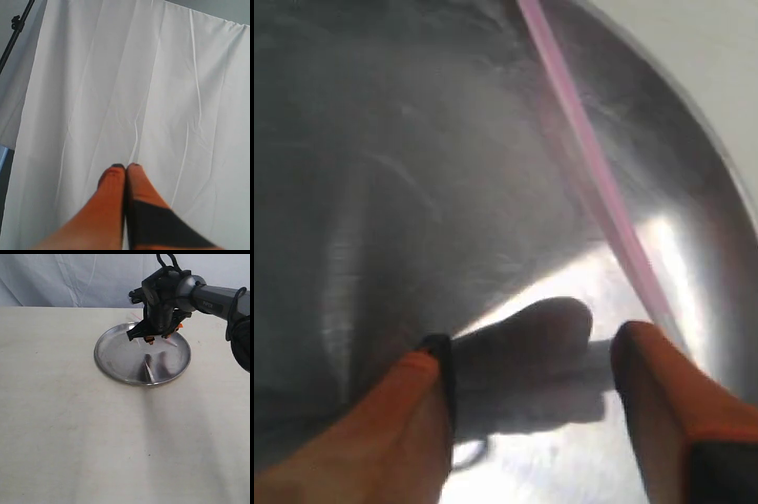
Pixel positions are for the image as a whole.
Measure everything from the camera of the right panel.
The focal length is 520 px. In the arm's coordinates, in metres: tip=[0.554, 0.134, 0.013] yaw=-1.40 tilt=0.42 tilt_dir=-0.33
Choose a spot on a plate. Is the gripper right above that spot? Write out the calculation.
Plate: pixel (358, 157)
Going straight down, the gripper lands at: (508, 340)
Offset right in the image ≈ -0.043 m
Offset up in the image ≈ 0.051 m
Image right, in the arm's axes = (cos(yaw), sin(yaw)) = (cos(-1.40), sin(-1.40)) = (0.170, -0.985)
Image up, in the arm's axes = (-sin(yaw), cos(yaw)) = (0.985, 0.170)
Move = offset right × image right + offset up × image up = -0.043 × (0.170, -0.985) + 0.051 × (0.985, 0.170) = (0.043, 0.051) m
New position = tip + move = (0.554, 0.134) + (0.043, 0.051) = (0.597, 0.185) m
Distance to move = √(0.043² + 0.051²) = 0.067 m
Lined up (within 0.02 m)? 0.067 ≥ 0.02, so no
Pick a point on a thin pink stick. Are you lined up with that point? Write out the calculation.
Thin pink stick: pixel (584, 147)
Going straight down, the gripper lands at: (508, 340)
Offset right in the image ≈ 0.023 m
Offset up in the image ≈ 0.059 m
Image right, in the arm's axes = (cos(yaw), sin(yaw)) = (cos(-1.40), sin(-1.40)) = (0.170, -0.985)
Image up, in the arm's axes = (-sin(yaw), cos(yaw)) = (0.985, 0.170)
Move = offset right × image right + offset up × image up = 0.023 × (0.170, -0.985) + 0.059 × (0.985, 0.170) = (0.062, -0.013) m
New position = tip + move = (0.554, 0.134) + (0.062, -0.013) = (0.616, 0.121) m
Distance to move = √(0.062² + (-0.013)²) = 0.063 m
Lined up (within 0.02 m)? 0.063 ≥ 0.02, so no
